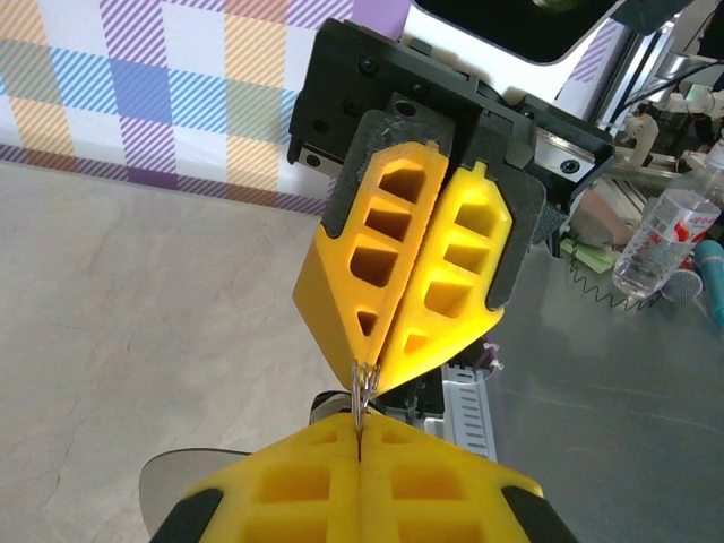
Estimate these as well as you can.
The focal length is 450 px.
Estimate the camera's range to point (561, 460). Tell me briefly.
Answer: About 43.8 centimetres from the camera.
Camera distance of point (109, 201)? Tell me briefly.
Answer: It's 65.4 centimetres away.
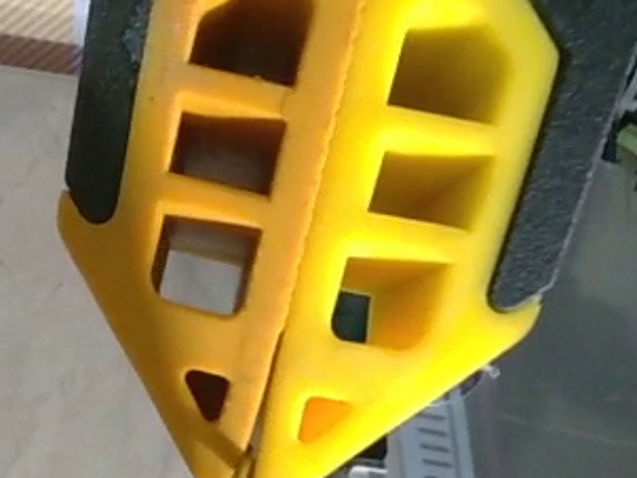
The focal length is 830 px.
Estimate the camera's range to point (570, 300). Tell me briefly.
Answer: About 61.3 centimetres from the camera.
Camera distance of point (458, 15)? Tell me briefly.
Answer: It's 8.3 centimetres away.
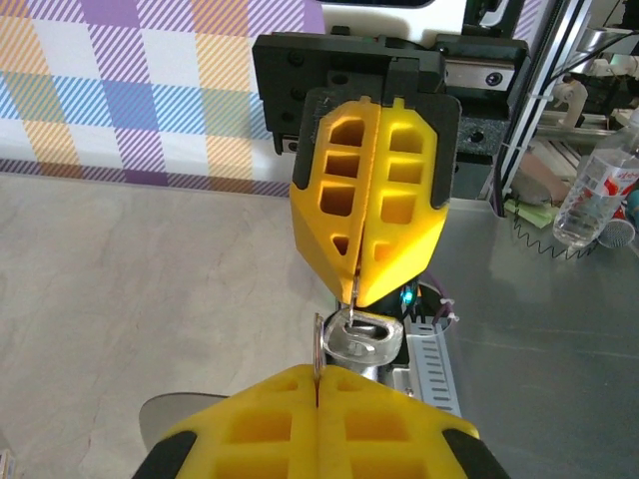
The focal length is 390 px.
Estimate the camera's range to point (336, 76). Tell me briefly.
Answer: About 14.0 centimetres from the camera.
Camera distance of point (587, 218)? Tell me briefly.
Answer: It's 63.1 centimetres away.
